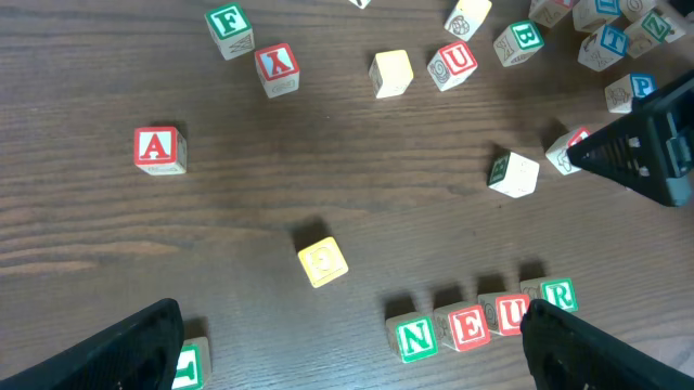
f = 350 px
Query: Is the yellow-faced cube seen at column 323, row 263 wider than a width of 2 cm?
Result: Yes
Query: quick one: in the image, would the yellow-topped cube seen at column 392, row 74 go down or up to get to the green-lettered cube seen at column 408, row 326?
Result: down
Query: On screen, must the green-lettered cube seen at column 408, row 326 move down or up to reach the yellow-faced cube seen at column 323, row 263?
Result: up
